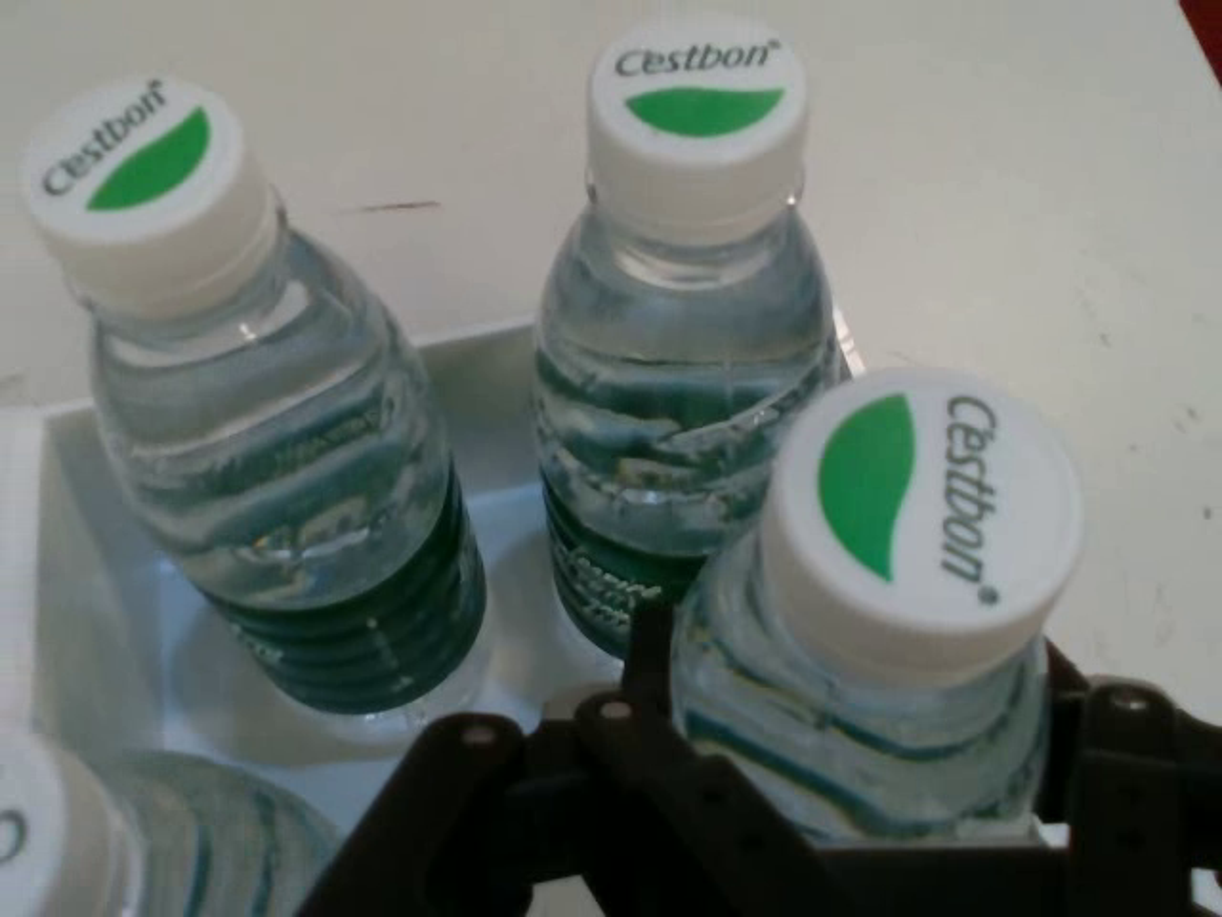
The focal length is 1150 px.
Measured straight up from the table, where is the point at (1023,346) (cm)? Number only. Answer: 0.0
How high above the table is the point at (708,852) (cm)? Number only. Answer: 20.1
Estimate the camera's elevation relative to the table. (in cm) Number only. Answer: 30.5
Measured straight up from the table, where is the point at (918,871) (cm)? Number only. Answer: 19.3
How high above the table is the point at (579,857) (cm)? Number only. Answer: 16.6
